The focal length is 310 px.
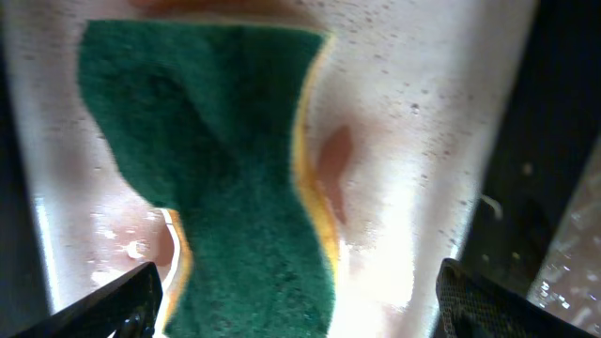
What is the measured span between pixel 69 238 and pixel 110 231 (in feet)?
0.06

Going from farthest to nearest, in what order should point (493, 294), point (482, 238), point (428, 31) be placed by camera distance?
point (482, 238)
point (428, 31)
point (493, 294)

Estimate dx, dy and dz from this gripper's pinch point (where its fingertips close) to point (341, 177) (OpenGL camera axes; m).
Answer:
(0.017, 0.030, -0.029)

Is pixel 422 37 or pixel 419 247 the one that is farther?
pixel 419 247

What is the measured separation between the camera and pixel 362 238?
5.27 inches

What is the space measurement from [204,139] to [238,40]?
30 millimetres

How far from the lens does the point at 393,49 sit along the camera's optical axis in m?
0.11

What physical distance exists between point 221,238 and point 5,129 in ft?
0.30

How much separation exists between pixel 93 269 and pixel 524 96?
19.1cm

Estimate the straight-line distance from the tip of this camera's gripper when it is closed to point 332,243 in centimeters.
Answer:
4.0

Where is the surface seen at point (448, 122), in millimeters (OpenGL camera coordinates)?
(57, 18, -118)

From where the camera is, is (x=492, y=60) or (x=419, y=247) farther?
(x=419, y=247)

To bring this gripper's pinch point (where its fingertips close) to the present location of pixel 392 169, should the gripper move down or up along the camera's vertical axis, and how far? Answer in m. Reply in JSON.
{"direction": "up", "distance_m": 0.034}

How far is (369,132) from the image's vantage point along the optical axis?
119mm

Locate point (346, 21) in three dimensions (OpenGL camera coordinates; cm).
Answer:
(1.6, 5.2, -10.6)

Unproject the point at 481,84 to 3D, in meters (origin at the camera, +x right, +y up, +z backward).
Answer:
(0.067, 0.032, -0.114)

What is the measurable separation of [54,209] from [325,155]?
0.365 ft

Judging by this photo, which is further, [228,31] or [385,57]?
[385,57]

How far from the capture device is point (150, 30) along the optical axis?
7.9cm

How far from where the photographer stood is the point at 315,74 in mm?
110

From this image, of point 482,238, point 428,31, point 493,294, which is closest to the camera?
point 493,294

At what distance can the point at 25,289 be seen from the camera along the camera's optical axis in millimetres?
132

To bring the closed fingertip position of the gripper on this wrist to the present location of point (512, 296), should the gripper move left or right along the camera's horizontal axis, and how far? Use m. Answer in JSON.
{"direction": "right", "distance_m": 0.049}

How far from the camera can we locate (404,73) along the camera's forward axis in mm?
112

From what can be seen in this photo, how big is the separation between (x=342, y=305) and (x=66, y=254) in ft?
0.41

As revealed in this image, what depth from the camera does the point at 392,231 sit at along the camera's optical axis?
0.13 m

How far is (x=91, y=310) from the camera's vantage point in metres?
0.07
